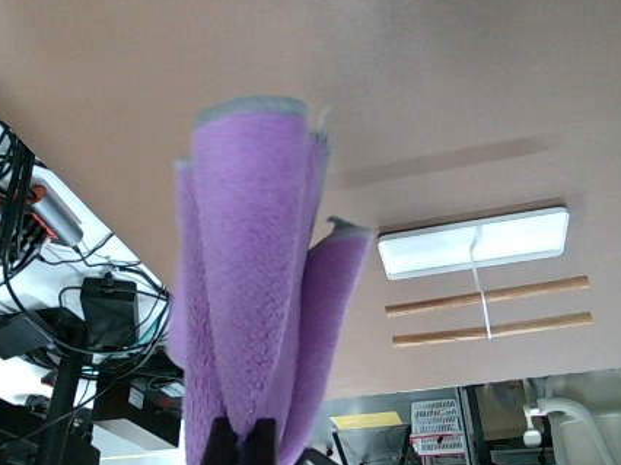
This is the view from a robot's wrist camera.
| straight-line distance the towel at [254, 327] to point [273, 303] | 0.9 centimeters |
| distance from camera to the towel at [254, 327] | 15.8 centimeters |
| point [184, 178]-to-point [538, 67] depth gap | 31.7 centimeters |
| camera distance point [129, 239] minus point [273, 303] | 53.4 centimeters |
| lens-to-point [142, 9] distance | 44.8 centimeters |
